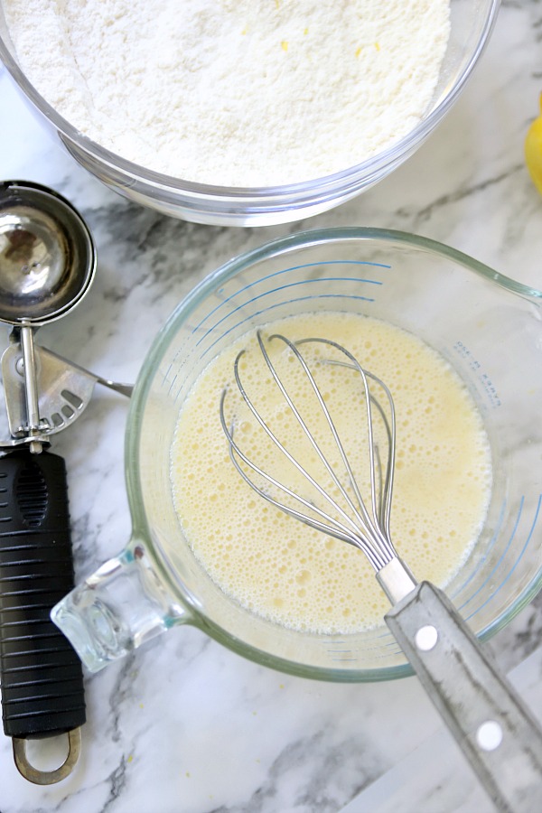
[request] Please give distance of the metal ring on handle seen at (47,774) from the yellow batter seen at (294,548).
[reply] About 13.5 centimetres.
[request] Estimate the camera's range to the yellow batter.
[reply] About 46.1 centimetres.
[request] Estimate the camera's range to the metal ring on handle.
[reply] About 46.9 centimetres.
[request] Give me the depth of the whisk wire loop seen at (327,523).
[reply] About 46.3 centimetres.
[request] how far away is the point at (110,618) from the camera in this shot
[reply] About 40.2 centimetres.
